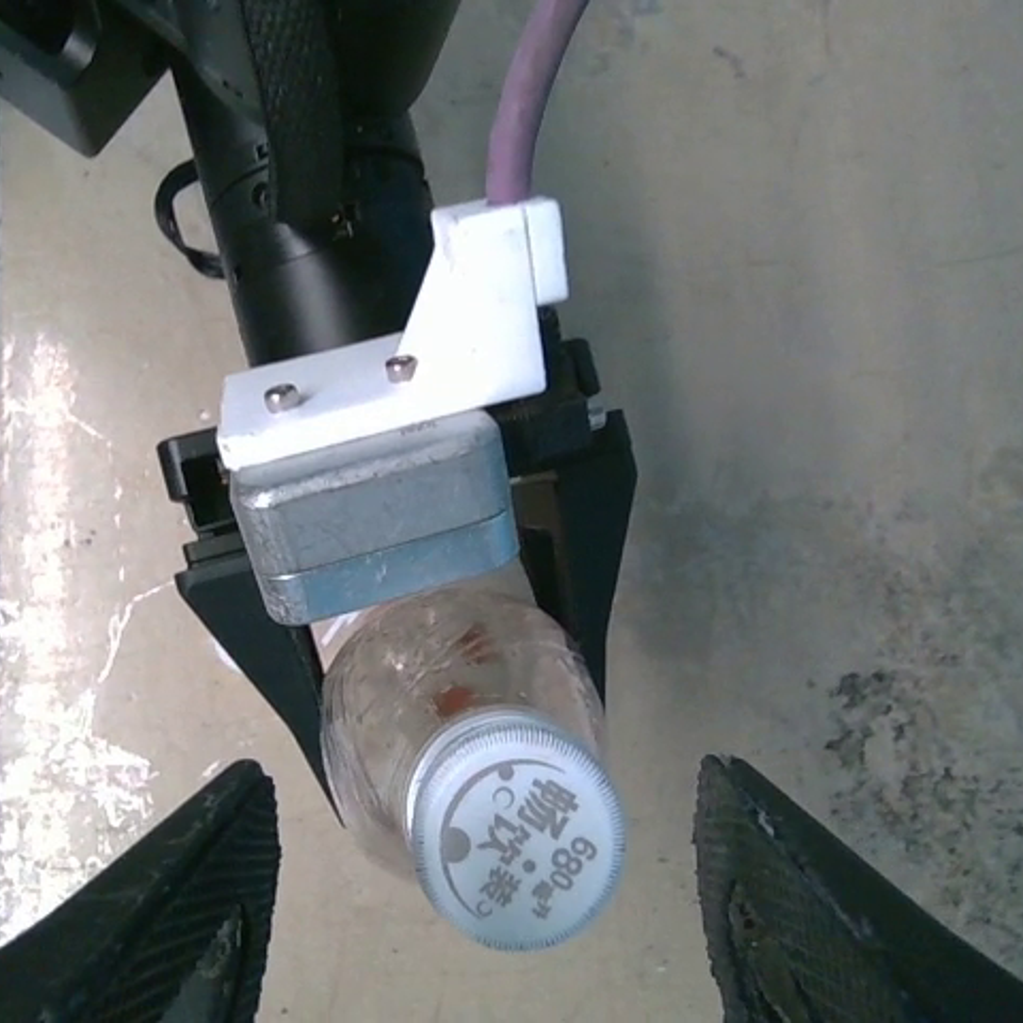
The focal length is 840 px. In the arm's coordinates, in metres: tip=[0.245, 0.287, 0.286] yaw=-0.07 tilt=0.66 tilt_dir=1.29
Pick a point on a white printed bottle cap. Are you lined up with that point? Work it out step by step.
White printed bottle cap: at (521, 834)
Where the gripper would land if it went straight down: (460, 768)
Gap right in the picture ≈ 0.008 m
Gap up in the picture ≈ -0.008 m
Picture right, in the arm's axes = (cos(yaw), sin(yaw)) = (cos(-0.07), sin(-0.07)) = (0.998, -0.070)
Picture up, in the arm's axes = (-sin(yaw), cos(yaw)) = (0.070, 0.998)
Move = gap right · picture right + gap up · picture up = 0.008 · (0.998, -0.070) + (-0.008) · (0.070, 0.998) = (0.007, -0.009) m
New position = tip + move = (0.245, 0.287) + (0.007, -0.009) = (0.252, 0.278) m
Distance to move = √(0.007² + (-0.009)²) = 0.011 m
Lined up (within 0.02 m)? 0.011 < 0.02, so yes
